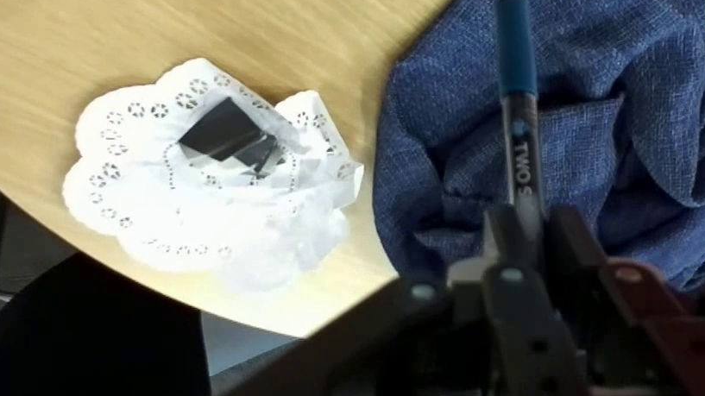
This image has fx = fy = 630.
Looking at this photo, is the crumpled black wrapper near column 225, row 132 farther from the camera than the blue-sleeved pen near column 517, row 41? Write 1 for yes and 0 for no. 1
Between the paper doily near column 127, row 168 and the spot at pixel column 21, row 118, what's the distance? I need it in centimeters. 7.5 cm
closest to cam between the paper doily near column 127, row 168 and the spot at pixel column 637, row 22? the spot at pixel column 637, row 22
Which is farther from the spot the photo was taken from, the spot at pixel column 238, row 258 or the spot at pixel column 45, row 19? the spot at pixel column 238, row 258
